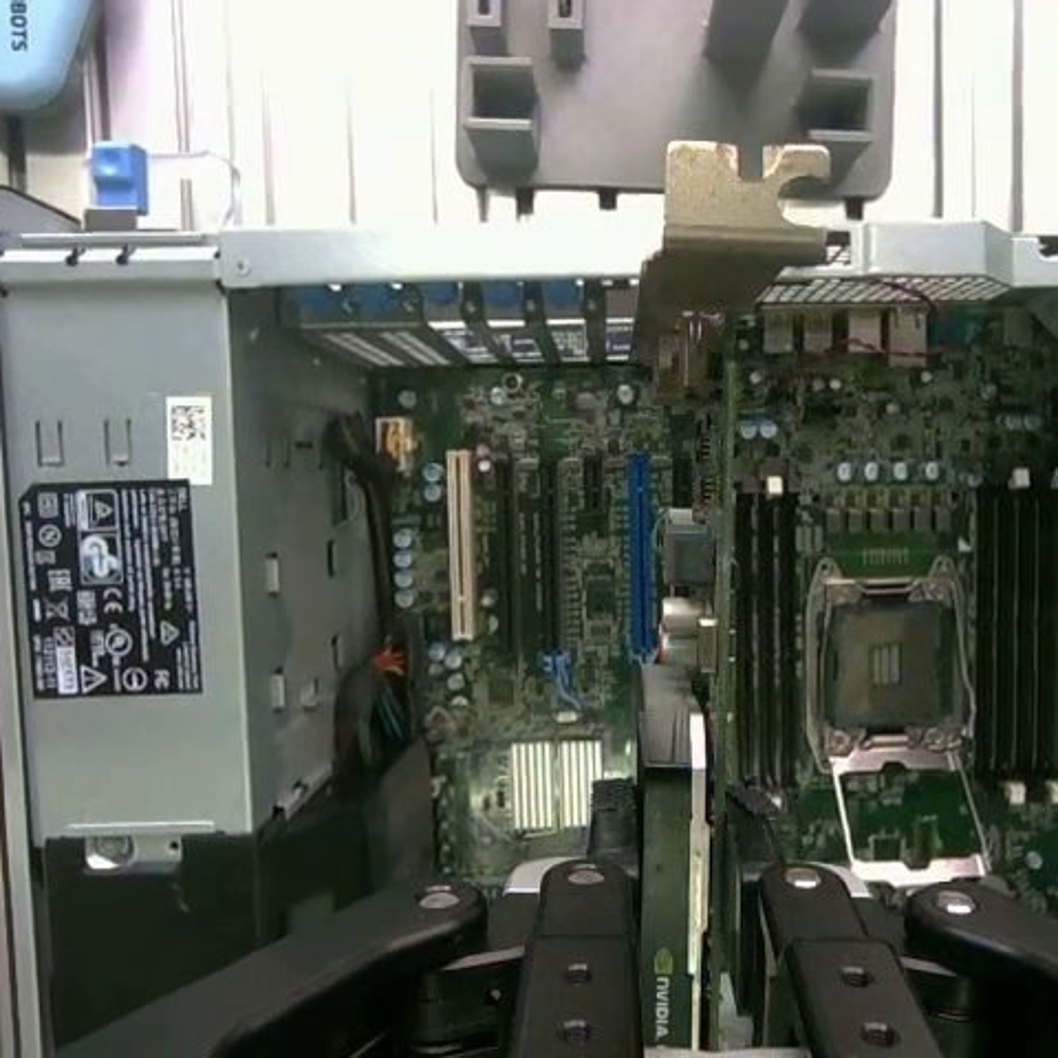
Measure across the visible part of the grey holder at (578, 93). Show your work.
Physical size ~ 20.4 cm
Opposite edges: (459, 99), (891, 99)
Size in pixels = 891 - 459 = 432 px
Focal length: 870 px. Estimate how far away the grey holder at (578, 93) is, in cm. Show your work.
Depth = focal length * physical size / size in pixels = 870 * 20.4 / 432 = 41.1 cm
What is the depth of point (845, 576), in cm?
40.9
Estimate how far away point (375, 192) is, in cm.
41.5
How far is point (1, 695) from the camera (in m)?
0.254
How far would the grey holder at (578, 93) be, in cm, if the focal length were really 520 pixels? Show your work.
Depth = focal length * physical size / size in pixels = 520 * 20.4 / 432 = 24.6 cm
